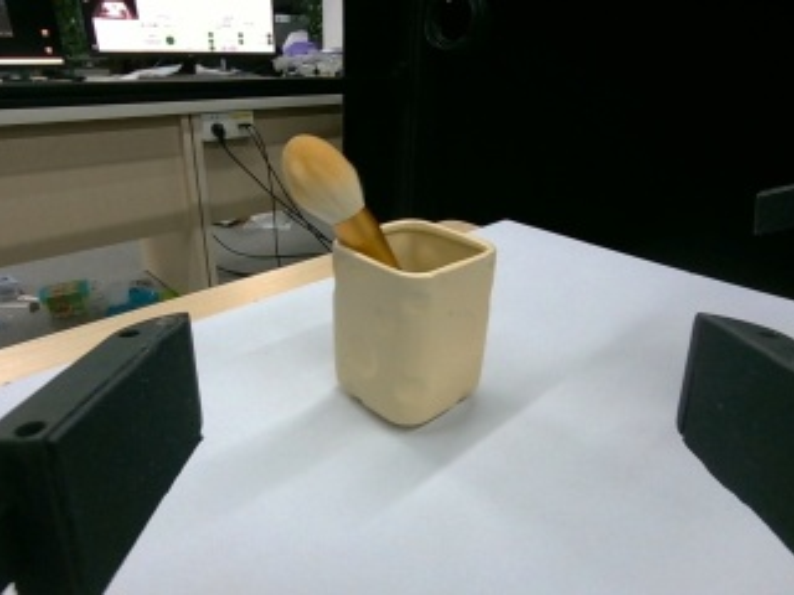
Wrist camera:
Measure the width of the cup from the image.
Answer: I'd say 9.8 cm.
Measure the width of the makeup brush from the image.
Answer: I'd say 2.8 cm.
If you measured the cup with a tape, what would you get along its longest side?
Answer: It comes to about 14.0 cm.
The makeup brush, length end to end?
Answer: Roughly 8.7 cm.
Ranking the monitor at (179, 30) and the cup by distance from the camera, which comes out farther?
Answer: The monitor.
